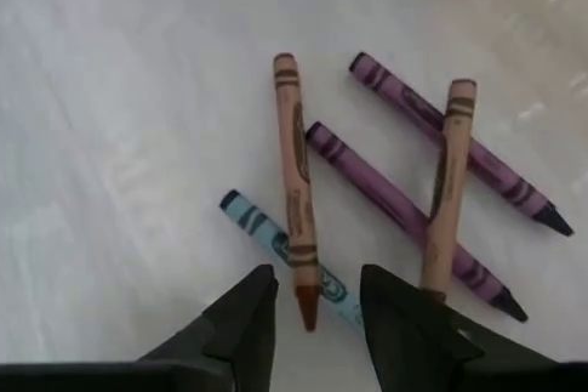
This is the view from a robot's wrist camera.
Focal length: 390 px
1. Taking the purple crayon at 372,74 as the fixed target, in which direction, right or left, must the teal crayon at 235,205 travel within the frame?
right
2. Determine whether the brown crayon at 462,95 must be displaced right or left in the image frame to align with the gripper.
left
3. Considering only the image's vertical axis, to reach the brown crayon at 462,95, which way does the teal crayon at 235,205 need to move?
up
